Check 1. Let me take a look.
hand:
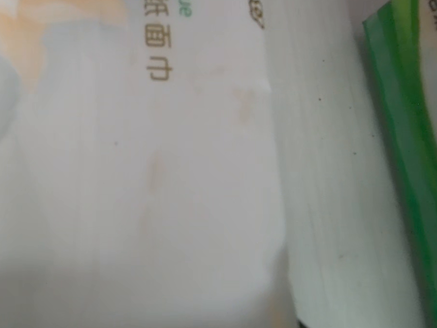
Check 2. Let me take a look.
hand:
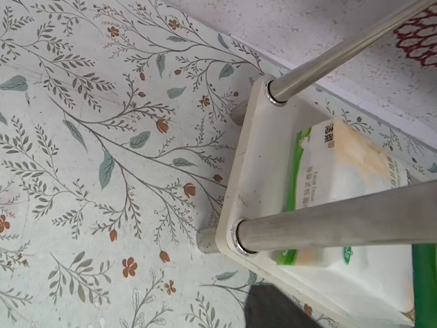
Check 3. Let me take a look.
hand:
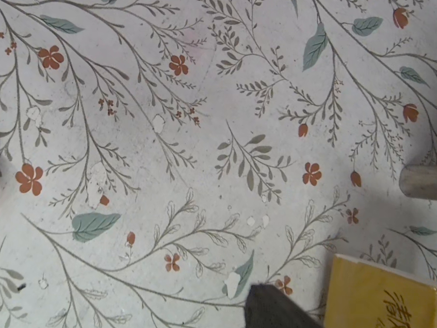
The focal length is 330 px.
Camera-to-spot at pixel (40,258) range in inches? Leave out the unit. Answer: 7.3
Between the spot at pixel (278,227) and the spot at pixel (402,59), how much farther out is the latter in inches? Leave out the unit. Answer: 2.0
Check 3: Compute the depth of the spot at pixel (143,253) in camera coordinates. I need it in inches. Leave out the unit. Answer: 8.6
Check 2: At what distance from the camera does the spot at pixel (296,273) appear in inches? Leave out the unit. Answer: 12.7
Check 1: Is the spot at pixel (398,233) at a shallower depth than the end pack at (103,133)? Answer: No
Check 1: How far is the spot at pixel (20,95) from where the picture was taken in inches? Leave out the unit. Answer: 2.5
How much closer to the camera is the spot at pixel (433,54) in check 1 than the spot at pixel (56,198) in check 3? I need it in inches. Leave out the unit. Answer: 2.4
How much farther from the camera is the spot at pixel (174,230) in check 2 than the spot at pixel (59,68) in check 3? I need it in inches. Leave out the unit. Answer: 6.4
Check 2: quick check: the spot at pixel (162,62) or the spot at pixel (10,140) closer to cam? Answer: spot at pixel (10,140)
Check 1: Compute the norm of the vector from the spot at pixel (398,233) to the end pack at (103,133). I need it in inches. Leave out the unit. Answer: 4.4
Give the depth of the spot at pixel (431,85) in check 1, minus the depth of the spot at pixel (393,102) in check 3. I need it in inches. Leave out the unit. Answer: -7.2
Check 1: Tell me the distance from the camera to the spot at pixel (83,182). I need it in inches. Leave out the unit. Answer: 2.5
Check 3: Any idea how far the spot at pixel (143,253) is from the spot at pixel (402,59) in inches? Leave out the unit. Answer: 10.0
